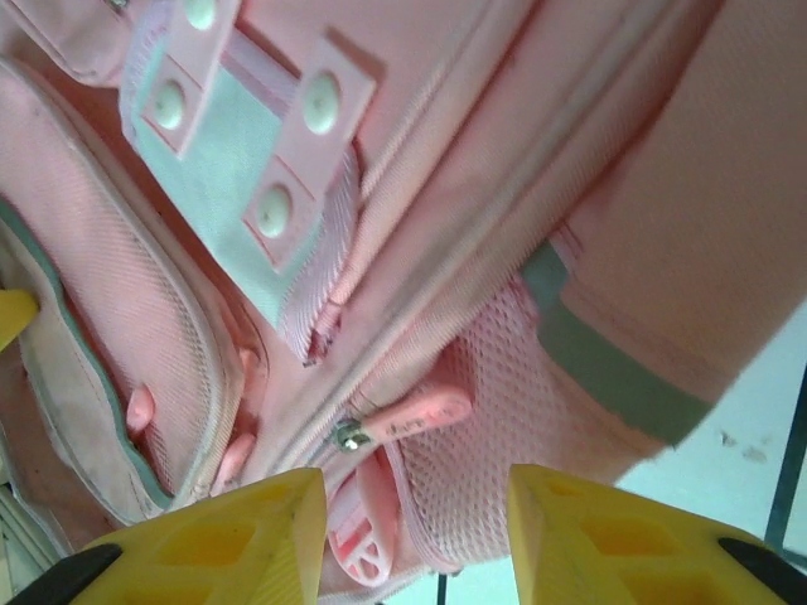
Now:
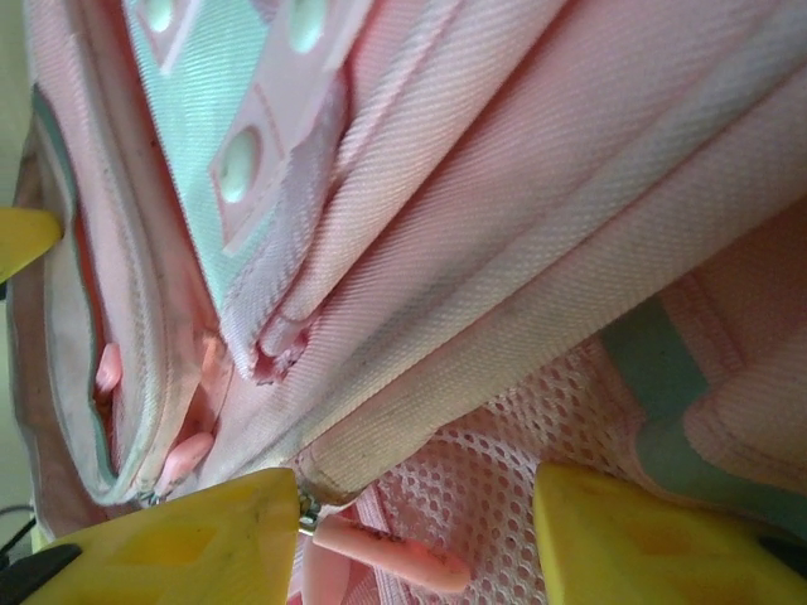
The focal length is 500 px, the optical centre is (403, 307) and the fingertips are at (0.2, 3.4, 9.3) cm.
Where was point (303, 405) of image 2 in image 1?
[350, 358]
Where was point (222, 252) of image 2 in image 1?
[271, 272]
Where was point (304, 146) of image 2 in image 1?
[337, 187]
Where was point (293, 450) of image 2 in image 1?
[347, 395]
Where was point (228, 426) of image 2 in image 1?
[277, 412]
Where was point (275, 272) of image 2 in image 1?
[328, 270]
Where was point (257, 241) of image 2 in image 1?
[306, 255]
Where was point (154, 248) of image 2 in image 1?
[194, 289]
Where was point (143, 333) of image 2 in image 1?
[200, 353]
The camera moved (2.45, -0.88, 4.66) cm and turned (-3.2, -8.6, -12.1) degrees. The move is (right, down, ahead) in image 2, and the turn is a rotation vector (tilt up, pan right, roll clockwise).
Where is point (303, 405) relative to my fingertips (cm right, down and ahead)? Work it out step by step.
In image 1: (350, 358)
Lens distortion: small
With the camera's turn undone = (350, 358) rotated by (3.2, 8.6, 12.1) degrees = (418, 326)
Parallax in x = 418 − 303 = 115 px
Pixels from centre = 418 − 403 = 15 px
Depth = (focal length × move right − pixels from centre × move ahead) ÷ parallax = (500 × 2.45 − 15 × 4.66) ÷ 115 = (1225 − 69.9) ÷ 115 = 1155.1 ÷ 115 = 10.0 cm
Right of the camera = (x − centre x) × depth ÷ focal length = (303 − 403) × 10.0 ÷ 500 = -2.0 cm
Down from the camera = (y − centre y) × depth ÷ focal length = (405 − 307) × 10.0 ÷ 500 = 2.0 cm
Offset = (right, down, depth) − fingertips = (-2.0, 2.0, 10.0) − (0.2, 3.4, 9.3) = (-2.2, -1.4, 0.7) cm
Between the fingers? maybe
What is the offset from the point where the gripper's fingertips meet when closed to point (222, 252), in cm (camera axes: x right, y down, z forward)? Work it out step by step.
In image 1: (271, 272)
Lens distortion: small
With the camera's turn undone = (271, 272) rotated by (3.2, 8.6, 12.1) degrees = (361, 227)
Parallax in x = 361 − 222 = 139 px
Pixels from centre = 361 − 403 = -42 px
Depth = (focal length × move right − pixels from centre × move ahead) ÷ parallax = (500 × 2.45 − (-42) × 4.66) ÷ 139 = (1225 − (-195.72)) ÷ 139 = 1420.72 ÷ 139 = 10.2 cm
Right of the camera = (x − centre x) × depth ÷ focal length = (222 − 403) × 10.2 ÷ 500 = -3.7 cm
Down from the camera = (y − centre y) × depth ÷ focal length = (252 − 307) × 10.2 ÷ 500 = -1.1 cm
Offset = (right, down, depth) − fingertips = (-3.7, -1.1, 10.2) − (0.2, 3.4, 9.3) = (-3.9, -4.5, 0.9) cm
Between the fingers? no
